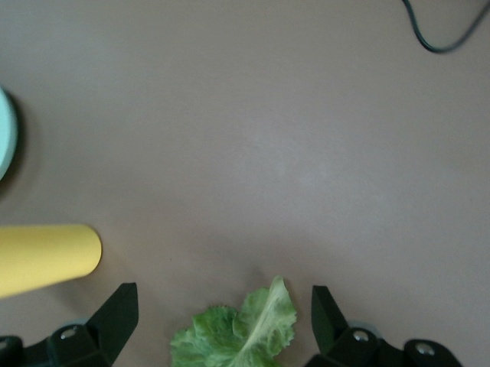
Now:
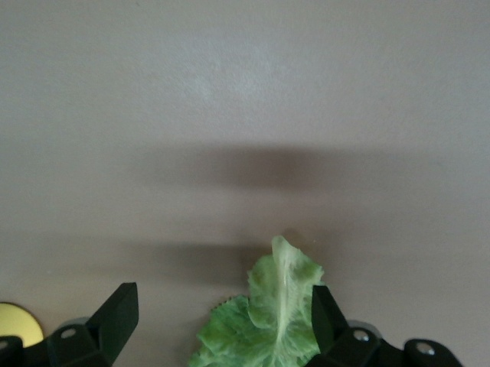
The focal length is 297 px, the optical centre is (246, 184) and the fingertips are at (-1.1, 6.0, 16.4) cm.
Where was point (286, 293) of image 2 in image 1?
[265, 316]
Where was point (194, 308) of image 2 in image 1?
[198, 299]
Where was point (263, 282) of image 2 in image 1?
[254, 305]
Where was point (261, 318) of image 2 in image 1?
[239, 329]
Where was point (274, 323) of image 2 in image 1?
[246, 337]
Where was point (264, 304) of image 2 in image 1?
[246, 321]
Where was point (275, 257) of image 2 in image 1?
[270, 287]
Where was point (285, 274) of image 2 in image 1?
[271, 302]
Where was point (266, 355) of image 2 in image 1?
[228, 357]
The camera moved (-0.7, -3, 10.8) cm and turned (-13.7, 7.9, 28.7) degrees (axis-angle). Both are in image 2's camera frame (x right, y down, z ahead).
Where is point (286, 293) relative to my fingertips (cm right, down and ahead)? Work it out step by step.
Same point in image 1: (265, 316)
Lens distortion: small
With the camera's turn undone = (265, 316) rotated by (13.7, -7.9, -28.7) degrees = (265, 226)
Shift in y = 226 - 293 = -67 px
Pixels from centre = 226 - 184 = 42 px
Depth = (focal length * move down - pixels from centre * move ahead) / shift = (297 * (-3) - 42 * 10.8) / (-67) = (-891 - 453.6) / (-67) = -1344.6 / (-67) = 20.1 cm
Right of the camera = (x - centre x) * depth / focal length = (286 - 246) * 20.1 / 297 = 2.7 cm
Down from the camera = (y - centre y) * depth / focal length = (293 - 184) * 20.1 / 297 = 7.4 cm
Offset = (right, down, depth) - fingertips = (2.7, 7.4, 20.1) - (-1.1, 6.0, 16.4) = (3.8, 1.4, 3.7) cm
Between the fingers? no
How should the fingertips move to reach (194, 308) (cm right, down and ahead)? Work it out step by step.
Same point in image 1: (198, 299)
Lens distortion: small
With the camera's turn undone = (198, 299) rotated by (13.7, -7.9, -28.7) degrees = (203, 245)
Shift in y = 245 - 308 = -63 px
Pixels from centre = 245 - 184 = 61 px
Depth = (focal length * move down - pixels from centre * move ahead) / shift = (297 * (-3) - 61 * 10.8) / (-63) = (-891 - 658.8) / (-63) = -1549.8 / (-63) = 24.6 cm
Right of the camera = (x - centre x) * depth / focal length = (194 - 246) * 24.6 / 297 = -4.3 cm
Down from the camera = (y - centre y) * depth / focal length = (308 - 184) * 24.6 / 297 = 10.3 cm
Offset = (right, down, depth) - fingertips = (-4.3, 10.3, 24.6) - (-1.1, 6.0, 16.4) = (-3.2, 4.3, 8.2) cm
Between the fingers? no
